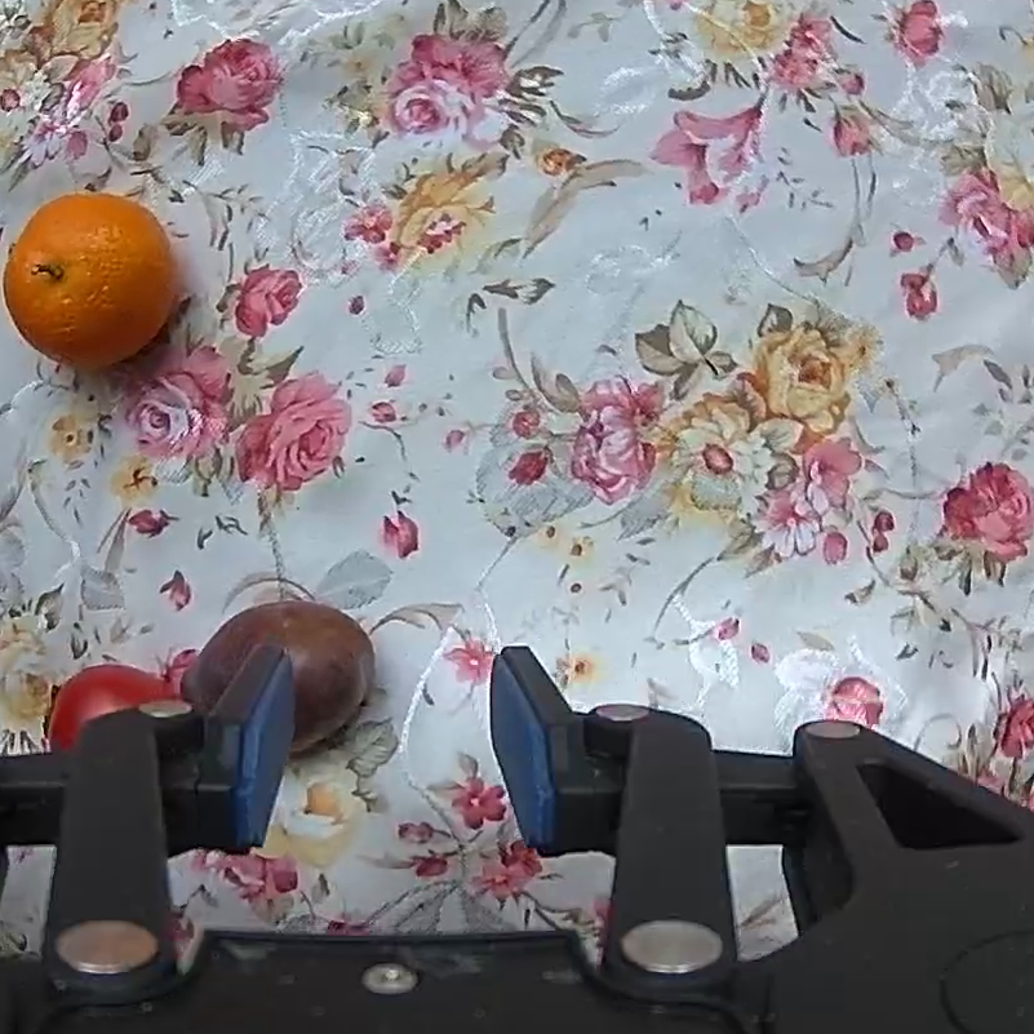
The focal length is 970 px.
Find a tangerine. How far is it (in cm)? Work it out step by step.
Position in the image: (93, 273)
Endpoints: (89, 192), (89, 368)
Apparent span = 368 - 192 = 176 px
Actual span ≈ 3.9 cm
Depth = focal length * actual span / apparent span = 970 * 3.9 / 176 = 21.5 cm
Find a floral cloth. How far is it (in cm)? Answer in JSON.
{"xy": [753, 115], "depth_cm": 20.1}
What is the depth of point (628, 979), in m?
0.05
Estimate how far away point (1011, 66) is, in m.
0.19
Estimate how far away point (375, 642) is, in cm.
21.6
